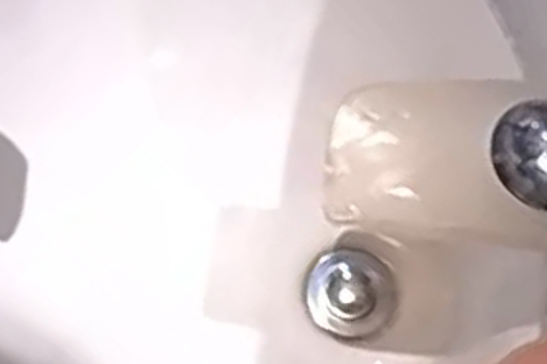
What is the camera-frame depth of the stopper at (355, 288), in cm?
63.1
